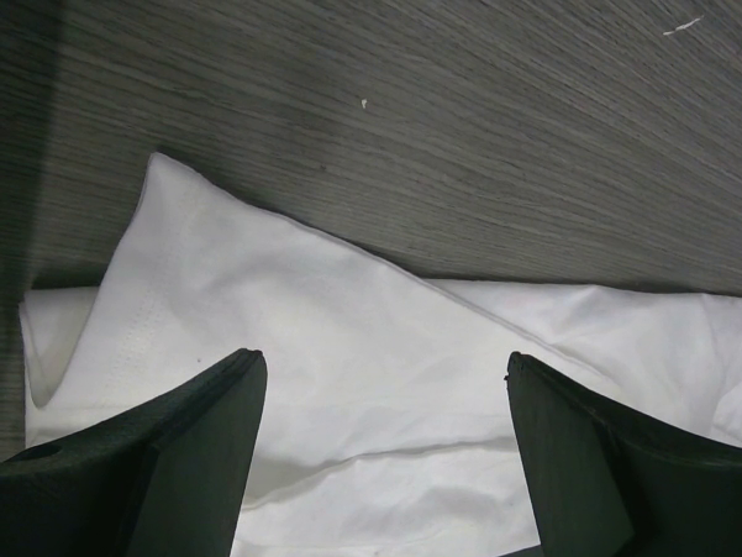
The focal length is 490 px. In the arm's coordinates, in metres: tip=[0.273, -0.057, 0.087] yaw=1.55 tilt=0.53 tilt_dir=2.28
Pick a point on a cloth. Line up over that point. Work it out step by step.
Cloth: pixel (388, 466)
Where the gripper would land: (319, 265)
Gap right in the image: about 0.034 m
Gap up in the image: about -0.148 m
Image right, in the arm's axes = (cos(yaw), sin(yaw)) = (cos(1.55), sin(1.55)) = (0.021, 1.000)
Image up, in the arm's axes = (-sin(yaw), cos(yaw)) = (-1.000, 0.021)
Move = gap right * image right + gap up * image up = 0.034 * (0.021, 1.000) + (-0.148) * (-1.000, 0.021) = (0.149, 0.031) m
Target = tip + move = (0.273, -0.057) + (0.149, 0.031) = (0.422, -0.026) m
Length of the move = sqrt(0.149^2 + 0.031^2) = 0.152 m
Lined up already (within 0.02 m)? 0.152 >= 0.02, so no
